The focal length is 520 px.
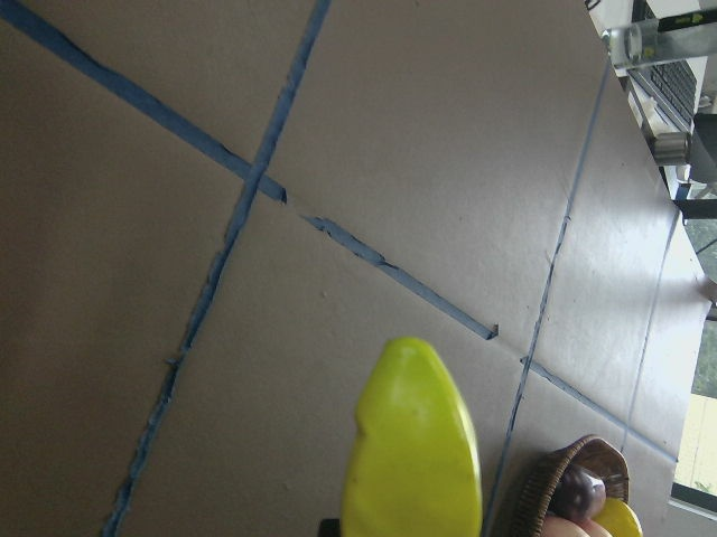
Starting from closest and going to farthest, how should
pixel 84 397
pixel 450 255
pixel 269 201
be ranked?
1. pixel 84 397
2. pixel 269 201
3. pixel 450 255

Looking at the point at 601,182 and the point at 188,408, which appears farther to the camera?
the point at 601,182

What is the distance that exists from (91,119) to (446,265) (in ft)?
0.963

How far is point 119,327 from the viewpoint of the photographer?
0.255m

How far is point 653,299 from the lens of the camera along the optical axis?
0.888 m

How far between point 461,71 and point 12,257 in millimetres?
356

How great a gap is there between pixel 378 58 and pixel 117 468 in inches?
11.83

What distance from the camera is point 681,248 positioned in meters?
0.990

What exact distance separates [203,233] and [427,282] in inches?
8.10

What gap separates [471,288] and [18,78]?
0.370 metres

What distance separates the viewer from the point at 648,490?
3.151 feet

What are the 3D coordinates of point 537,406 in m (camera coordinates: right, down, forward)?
(0.204, 0.155, 0.596)

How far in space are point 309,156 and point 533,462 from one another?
1.515ft

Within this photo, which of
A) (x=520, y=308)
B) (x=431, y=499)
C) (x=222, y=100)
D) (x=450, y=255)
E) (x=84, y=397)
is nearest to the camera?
(x=431, y=499)

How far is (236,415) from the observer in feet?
1.010

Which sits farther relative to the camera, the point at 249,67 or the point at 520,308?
the point at 520,308

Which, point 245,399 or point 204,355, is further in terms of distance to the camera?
point 245,399

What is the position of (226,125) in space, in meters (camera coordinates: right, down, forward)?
(-0.073, -0.080, 0.287)

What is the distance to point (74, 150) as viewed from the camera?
234 millimetres

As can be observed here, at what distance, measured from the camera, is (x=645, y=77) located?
998mm

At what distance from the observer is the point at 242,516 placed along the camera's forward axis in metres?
0.317

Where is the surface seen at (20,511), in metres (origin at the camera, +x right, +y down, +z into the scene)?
(-0.151, 0.108, 0.231)

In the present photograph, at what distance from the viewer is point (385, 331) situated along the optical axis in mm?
397
